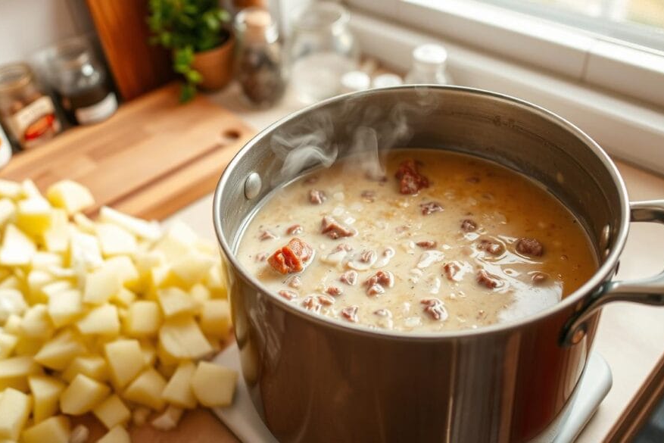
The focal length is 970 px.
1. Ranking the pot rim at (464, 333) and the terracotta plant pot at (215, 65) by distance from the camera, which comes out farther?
the terracotta plant pot
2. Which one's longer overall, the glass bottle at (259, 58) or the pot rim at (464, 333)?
the pot rim
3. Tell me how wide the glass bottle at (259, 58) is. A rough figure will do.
0.05 metres
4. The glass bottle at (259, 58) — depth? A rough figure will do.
0.95 metres
